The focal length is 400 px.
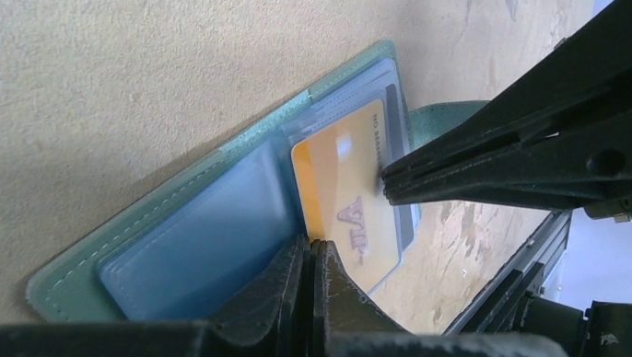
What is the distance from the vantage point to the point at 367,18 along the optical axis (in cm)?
16.8

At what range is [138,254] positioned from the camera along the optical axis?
0.338 feet

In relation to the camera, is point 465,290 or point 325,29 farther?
point 465,290

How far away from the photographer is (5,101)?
0.278 feet

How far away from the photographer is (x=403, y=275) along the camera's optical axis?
236mm

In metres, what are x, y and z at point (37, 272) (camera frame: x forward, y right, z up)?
(0.094, -0.065, -0.022)

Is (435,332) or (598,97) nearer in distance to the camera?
(598,97)

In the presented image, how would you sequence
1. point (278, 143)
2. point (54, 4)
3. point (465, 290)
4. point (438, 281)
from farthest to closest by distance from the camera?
1. point (465, 290)
2. point (438, 281)
3. point (278, 143)
4. point (54, 4)

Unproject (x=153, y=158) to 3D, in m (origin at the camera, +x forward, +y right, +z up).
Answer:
(0.110, -0.044, 0.005)

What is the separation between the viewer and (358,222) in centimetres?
17.0

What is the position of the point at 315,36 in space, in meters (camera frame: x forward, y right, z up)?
(0.148, 0.000, 0.053)

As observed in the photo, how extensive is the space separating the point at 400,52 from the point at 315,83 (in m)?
0.063

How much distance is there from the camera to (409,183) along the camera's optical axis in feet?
0.519

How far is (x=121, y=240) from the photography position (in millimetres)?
102

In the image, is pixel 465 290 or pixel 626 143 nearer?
pixel 626 143

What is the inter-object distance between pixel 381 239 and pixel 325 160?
56mm

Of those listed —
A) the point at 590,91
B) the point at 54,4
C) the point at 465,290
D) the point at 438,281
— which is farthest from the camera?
the point at 465,290

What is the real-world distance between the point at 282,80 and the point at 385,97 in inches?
2.12

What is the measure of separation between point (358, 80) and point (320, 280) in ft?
0.307

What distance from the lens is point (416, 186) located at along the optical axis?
15.5 centimetres

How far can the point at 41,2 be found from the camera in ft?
0.283

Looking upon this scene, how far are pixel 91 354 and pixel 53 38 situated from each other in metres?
0.083
